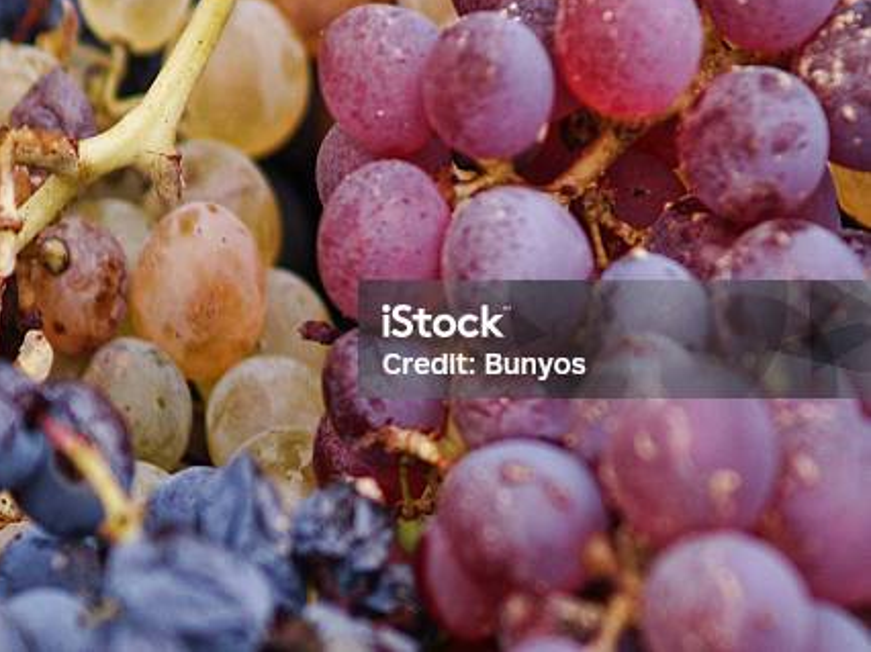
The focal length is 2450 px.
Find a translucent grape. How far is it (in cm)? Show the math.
Pixel: (199, 289)
Edge pixels: (195, 203), (205, 379)
Span in pixels = sqrt((205 - 195)^2 + (379 - 203)^2) = 176 px
Real span: about 2.1 cm
Distance from the camera = focal length * real span / span in pixels = 2450 * 2.1 / 176 = 29.2 cm
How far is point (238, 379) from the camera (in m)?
0.289
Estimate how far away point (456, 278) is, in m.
0.241
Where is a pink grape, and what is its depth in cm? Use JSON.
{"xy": [628, 37], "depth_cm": 24.3}
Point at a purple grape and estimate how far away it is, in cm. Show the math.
Pixel: (690, 464)
Edge pixels: (602, 477), (777, 452)
Span in pixels = sqrt((777 - 602)^2 + (477 - 452)^2) = 177 px
Real span: about 1.6 cm
Distance from the camera = focal length * real span / span in pixels = 2450 * 1.6 / 177 = 22.1 cm
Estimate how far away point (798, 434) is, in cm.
22.0
